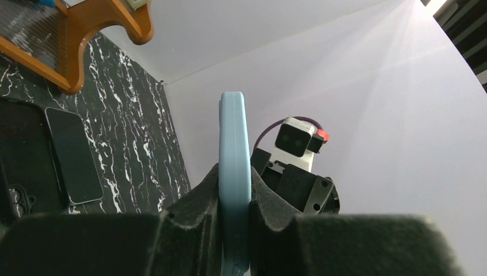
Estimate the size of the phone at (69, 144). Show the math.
Physical size: about 14.7 cm
Endpoints: (59, 109), (86, 202)
Size in the image = sqrt((86 - 59)^2 + (202 - 109)^2) = 97 px
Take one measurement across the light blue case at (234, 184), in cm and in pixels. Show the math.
Physical size: about 1.3 cm
Endpoints: (219, 184), (250, 184)
Size in the image = 250 - 219 = 31 px
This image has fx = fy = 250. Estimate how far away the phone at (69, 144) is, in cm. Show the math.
Depth = focal length * physical size / size in the image = 250 * 14.7 / 97 = 37.9 cm
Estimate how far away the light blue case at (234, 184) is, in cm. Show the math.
Depth = focal length * physical size / size in the image = 250 * 1.3 / 31 = 10.5 cm
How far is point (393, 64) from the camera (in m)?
0.80
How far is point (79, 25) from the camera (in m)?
0.43
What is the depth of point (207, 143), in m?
0.89
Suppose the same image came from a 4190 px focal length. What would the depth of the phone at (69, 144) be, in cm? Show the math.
Depth = focal length * physical size / size in the image = 4190 * 14.7 / 97 = 635.0 cm
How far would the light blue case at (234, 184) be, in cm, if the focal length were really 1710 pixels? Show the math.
Depth = focal length * physical size / size in the image = 1710 * 1.3 / 31 = 71.7 cm
